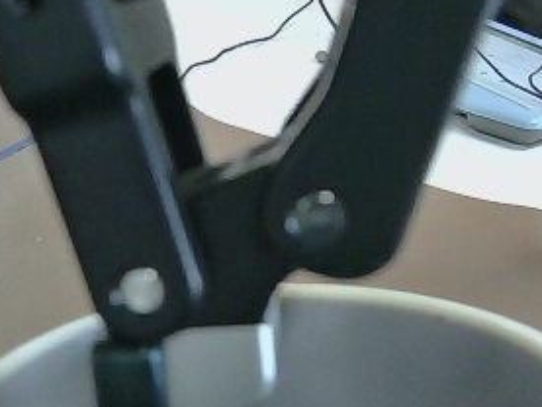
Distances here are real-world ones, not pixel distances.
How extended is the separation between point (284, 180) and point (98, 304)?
0.026 m

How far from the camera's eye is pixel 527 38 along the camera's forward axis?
3.783 ft

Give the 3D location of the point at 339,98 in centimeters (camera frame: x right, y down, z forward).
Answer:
(0.7, -1.0, 9.1)

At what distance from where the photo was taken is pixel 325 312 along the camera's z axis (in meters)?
0.147

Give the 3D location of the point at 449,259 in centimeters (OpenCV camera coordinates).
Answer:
(10.7, 3.4, 56.0)

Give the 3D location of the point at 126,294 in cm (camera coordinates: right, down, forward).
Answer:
(-1.6, 1.0, 9.8)

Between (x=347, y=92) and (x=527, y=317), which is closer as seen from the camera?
(x=347, y=92)

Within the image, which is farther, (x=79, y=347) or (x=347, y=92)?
(x=79, y=347)

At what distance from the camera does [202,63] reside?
3.522 ft

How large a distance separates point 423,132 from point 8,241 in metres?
0.467

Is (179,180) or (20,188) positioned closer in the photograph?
(179,180)

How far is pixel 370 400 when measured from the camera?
14.8cm

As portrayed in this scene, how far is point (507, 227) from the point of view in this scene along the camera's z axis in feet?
1.964

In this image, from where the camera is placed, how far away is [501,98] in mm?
984

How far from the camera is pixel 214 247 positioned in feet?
0.323

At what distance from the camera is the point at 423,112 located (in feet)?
0.299

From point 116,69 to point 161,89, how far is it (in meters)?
0.032

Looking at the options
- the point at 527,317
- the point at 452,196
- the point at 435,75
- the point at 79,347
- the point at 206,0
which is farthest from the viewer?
the point at 206,0

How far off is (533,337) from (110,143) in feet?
0.236

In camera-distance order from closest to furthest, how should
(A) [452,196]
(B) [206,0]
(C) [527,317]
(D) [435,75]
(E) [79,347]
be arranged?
(D) [435,75], (E) [79,347], (C) [527,317], (A) [452,196], (B) [206,0]

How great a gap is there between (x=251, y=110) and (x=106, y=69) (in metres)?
0.889

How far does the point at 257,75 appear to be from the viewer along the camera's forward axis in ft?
3.471
